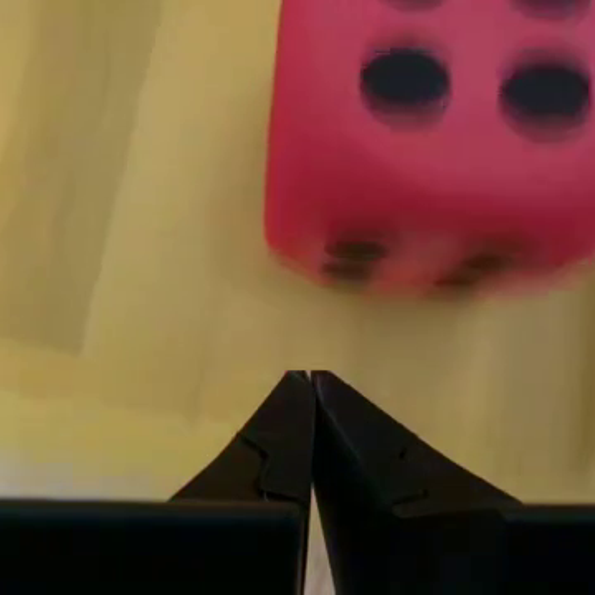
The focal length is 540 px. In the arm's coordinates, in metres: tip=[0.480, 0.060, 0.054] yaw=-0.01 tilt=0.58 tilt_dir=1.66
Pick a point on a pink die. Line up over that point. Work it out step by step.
Pink die: at (473, 113)
Where the gripper would land: (306, 398)
Error right in the image ≈ 0.030 m
Error up in the image ≈ 0.048 m
Image right, in the arm's axes = (cos(yaw), sin(yaw)) = (cos(-0.01), sin(-0.01)) = (1.000, -0.010)
Image up, in the arm's axes = (-sin(yaw), cos(yaw)) = (0.010, 1.000)
Move = error right · image right + error up · image up = 0.030 · (1.000, -0.010) + 0.048 · (0.010, 1.000) = (0.030, 0.048) m
Goal = tip + move = (0.480, 0.060) + (0.030, 0.048) = (0.510, 0.108) m
Distance to move = √(0.030² + 0.048²) = 0.057 m
Lined up before moving (within 0.02 m)? 0.057 ≥ 0.02, so no
